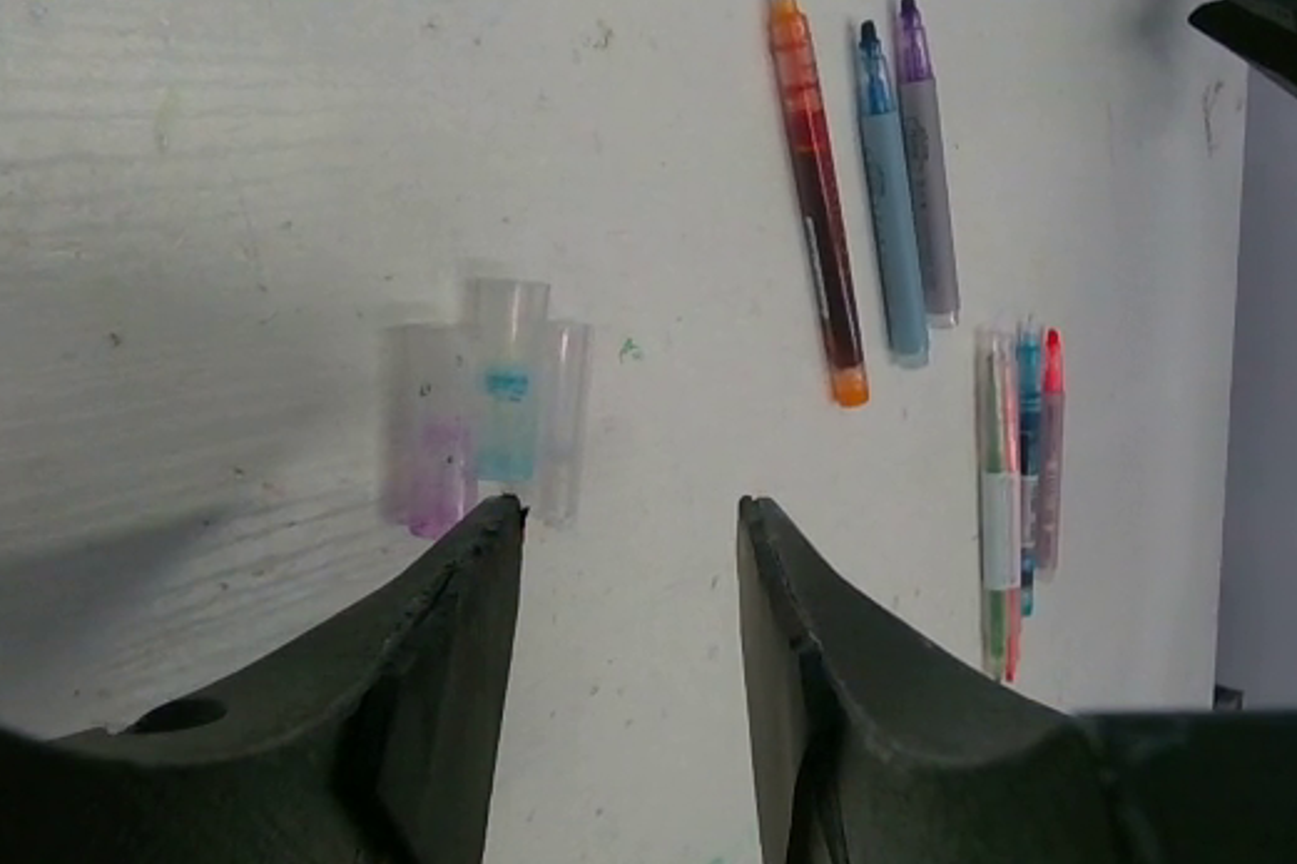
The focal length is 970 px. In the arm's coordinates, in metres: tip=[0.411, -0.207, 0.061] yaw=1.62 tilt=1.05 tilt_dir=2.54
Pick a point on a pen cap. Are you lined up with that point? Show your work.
Pen cap: at (431, 464)
Going straight down, the gripper lands at: (443, 462)
Error right in the image ≈ -0.002 m
Error up in the image ≈ 0.000 m
Image right, in the arm's axes = (cos(yaw), sin(yaw)) = (cos(1.62), sin(1.62)) = (-0.049, 0.999)
Image up, in the arm's axes = (-sin(yaw), cos(yaw)) = (-0.999, -0.049)
Move = error right × image right + error up × image up = -0.002 × (-0.049, 0.999) + 0.000 × (-0.999, -0.049) = (0.000, -0.002) m
New position = tip + move = (0.411, -0.207) + (0.000, -0.002) = (0.411, -0.209) m
Distance to move = √(0.000² + (-0.002)²) = 0.002 m
Lined up (within 0.02 m)? 0.002 < 0.02, so yes
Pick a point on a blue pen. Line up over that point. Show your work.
Blue pen: at (880, 123)
Going straight down, the gripper lands at: (443, 462)
Error right in the image ≈ 0.143 m
Error up in the image ≈ 0.079 m
Image right, in the arm's axes = (cos(yaw), sin(yaw)) = (cos(1.62), sin(1.62)) = (-0.049, 0.999)
Image up, in the arm's axes = (-sin(yaw), cos(yaw)) = (-0.999, -0.049)
Move = error right × image right + error up × image up = 0.143 × (-0.049, 0.999) + 0.079 × (-0.999, -0.049) = (-0.086, 0.139) m
New position = tip + move = (0.411, -0.207) + (-0.086, 0.139) = (0.325, -0.068) m
Distance to move = √((-0.086)² + 0.139²) = 0.163 m
Lined up before moving (within 0.02 m)? 0.163 ≥ 0.02, so no
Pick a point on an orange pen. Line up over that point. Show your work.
Orange pen: at (790, 31)
Going straight down, the gripper lands at: (443, 462)
Error right in the image ≈ 0.099 m
Error up in the image ≈ 0.097 m
Image right, in the arm's axes = (cos(yaw), sin(yaw)) = (cos(1.62), sin(1.62)) = (-0.049, 0.999)
Image up, in the arm's axes = (-sin(yaw), cos(yaw)) = (-0.999, -0.049)
Move = error right × image right + error up × image up = 0.099 × (-0.049, 0.999) + 0.097 × (-0.999, -0.049) = (-0.102, 0.094) m
New position = tip + move = (0.411, -0.207) + (-0.102, 0.094) = (0.309, -0.113) m
Distance to move = √((-0.102)² + 0.094²) = 0.139 m
Lined up before moving (within 0.02 m)? 0.139 ≥ 0.02, so no
